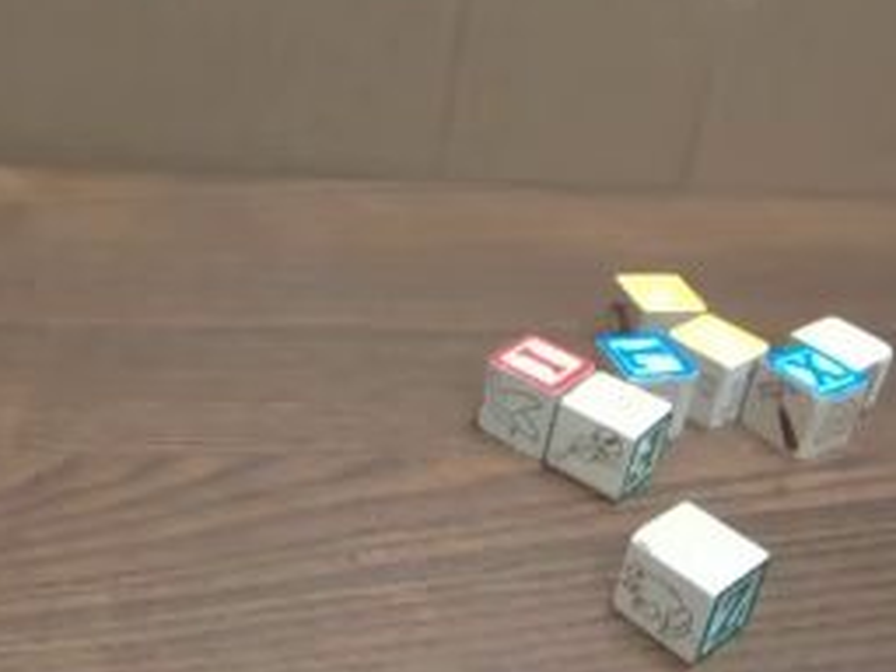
The whitish block at (691, 579) is approximately 1.7 in in width.
